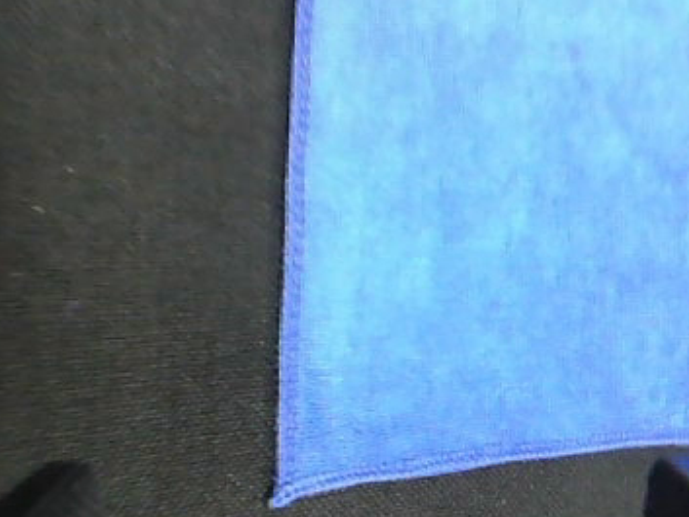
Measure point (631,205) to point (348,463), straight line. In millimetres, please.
~139 mm

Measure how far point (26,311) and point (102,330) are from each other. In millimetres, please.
Around 18 mm.

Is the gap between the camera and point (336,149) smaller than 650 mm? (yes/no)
yes

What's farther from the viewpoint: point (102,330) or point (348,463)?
That would be point (348,463).

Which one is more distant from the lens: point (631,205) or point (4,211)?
Point (631,205).

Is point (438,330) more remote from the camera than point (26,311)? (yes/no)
yes

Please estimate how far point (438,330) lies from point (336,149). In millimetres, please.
About 63 mm, straight-line.

